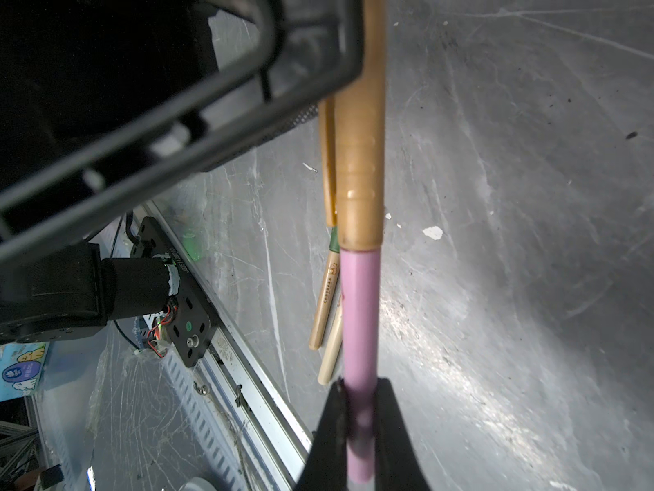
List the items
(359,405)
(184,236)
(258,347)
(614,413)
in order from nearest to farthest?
(359,405), (614,413), (258,347), (184,236)

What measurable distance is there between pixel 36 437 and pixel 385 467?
34.92 inches

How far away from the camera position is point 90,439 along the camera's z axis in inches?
19.35

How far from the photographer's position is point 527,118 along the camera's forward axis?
0.150 meters

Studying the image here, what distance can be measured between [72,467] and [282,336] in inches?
21.04

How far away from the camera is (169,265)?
35.3cm

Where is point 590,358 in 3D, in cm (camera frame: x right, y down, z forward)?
(13.9, 5.6, 13.2)

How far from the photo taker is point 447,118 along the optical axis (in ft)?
0.584

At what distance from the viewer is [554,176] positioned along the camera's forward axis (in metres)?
0.142

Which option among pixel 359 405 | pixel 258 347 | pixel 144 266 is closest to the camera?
pixel 359 405

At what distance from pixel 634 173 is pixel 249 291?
0.301 metres

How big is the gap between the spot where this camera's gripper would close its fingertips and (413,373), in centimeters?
11.3

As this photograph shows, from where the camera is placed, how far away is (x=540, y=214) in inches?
5.73

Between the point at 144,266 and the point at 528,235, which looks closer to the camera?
the point at 528,235

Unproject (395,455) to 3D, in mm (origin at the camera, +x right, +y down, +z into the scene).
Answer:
(16, 45, 64)

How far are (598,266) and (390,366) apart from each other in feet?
0.454

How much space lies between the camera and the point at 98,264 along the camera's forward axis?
307 mm

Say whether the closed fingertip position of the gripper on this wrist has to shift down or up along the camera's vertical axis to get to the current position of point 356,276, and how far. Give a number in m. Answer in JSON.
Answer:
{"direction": "up", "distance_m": 0.040}

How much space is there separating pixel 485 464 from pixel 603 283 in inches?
4.78

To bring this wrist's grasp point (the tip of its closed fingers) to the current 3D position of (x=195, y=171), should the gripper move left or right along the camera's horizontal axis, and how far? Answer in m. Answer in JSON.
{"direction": "left", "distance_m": 0.032}

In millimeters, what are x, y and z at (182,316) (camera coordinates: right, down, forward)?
(-165, 76, 344)

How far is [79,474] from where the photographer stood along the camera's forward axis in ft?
1.677

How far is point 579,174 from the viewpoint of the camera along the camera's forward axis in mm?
135

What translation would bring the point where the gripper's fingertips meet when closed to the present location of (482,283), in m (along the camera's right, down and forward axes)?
(0.088, -0.025, 0.068)

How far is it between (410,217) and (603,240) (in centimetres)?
10.7

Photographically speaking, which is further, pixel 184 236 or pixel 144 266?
pixel 184 236

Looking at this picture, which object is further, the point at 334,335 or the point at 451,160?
the point at 334,335
